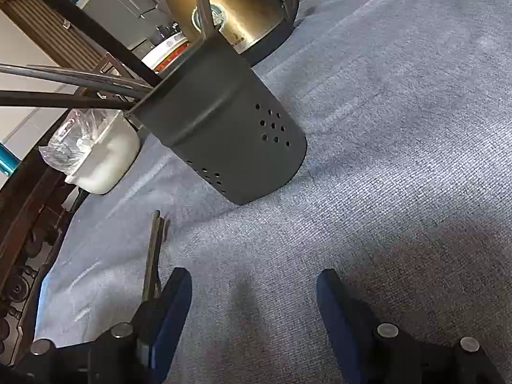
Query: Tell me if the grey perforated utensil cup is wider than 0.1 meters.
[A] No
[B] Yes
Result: A
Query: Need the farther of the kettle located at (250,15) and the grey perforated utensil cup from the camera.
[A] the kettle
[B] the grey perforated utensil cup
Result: A
